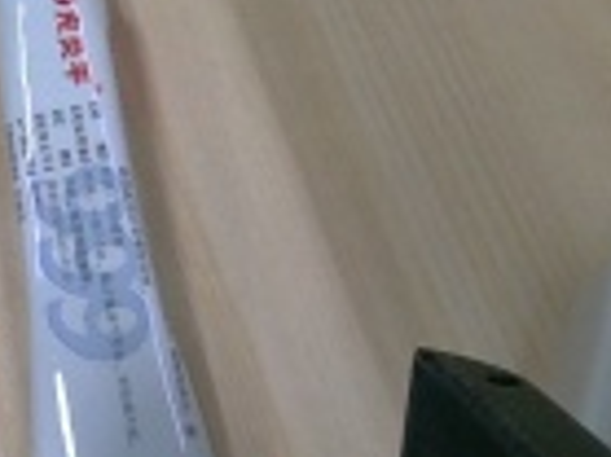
> Of the two, the spot at column 410, row 217 and the spot at column 142, row 318, which is closest to the camera?
A: the spot at column 410, row 217
B: the spot at column 142, row 318
B
> distance from camera to the spot at column 323, row 68?
A: 18 cm
B: 10 cm
C: 35 cm
D: 66 cm
A
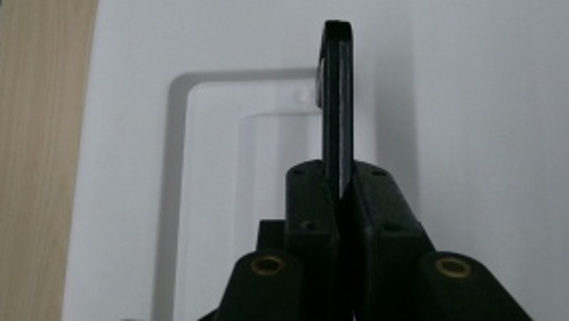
> distance from camera to the spot at column 14, row 190?
A: 33 cm
B: 7 cm
C: 15 cm
A
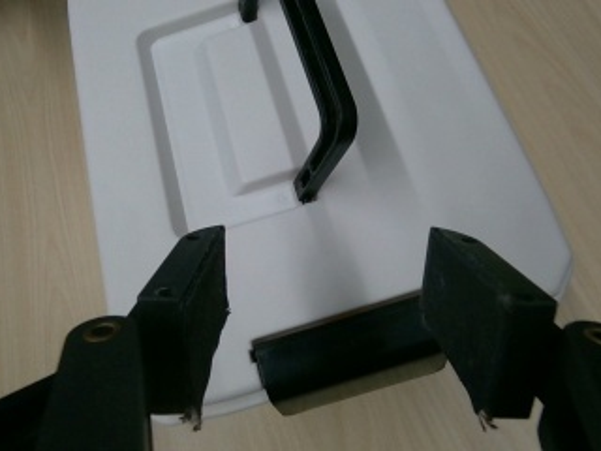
> distance from camera to the spot at column 252, row 348?
A: 15 cm
B: 9 cm
A
